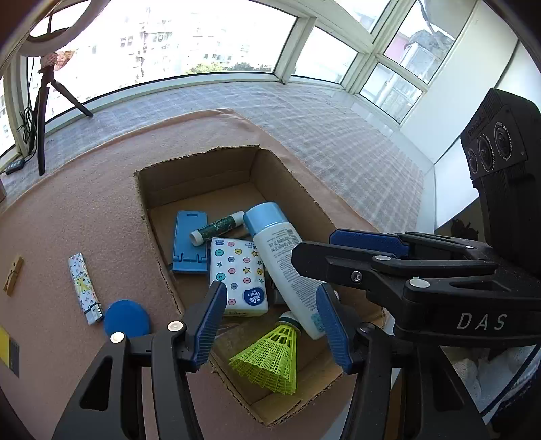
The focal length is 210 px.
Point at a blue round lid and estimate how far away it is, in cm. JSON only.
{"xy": [267, 214], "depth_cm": 21.0}
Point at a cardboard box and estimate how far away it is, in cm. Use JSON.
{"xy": [222, 180], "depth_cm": 26.6}
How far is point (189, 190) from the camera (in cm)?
24.2
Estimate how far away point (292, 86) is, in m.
0.722
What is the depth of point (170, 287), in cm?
13.5
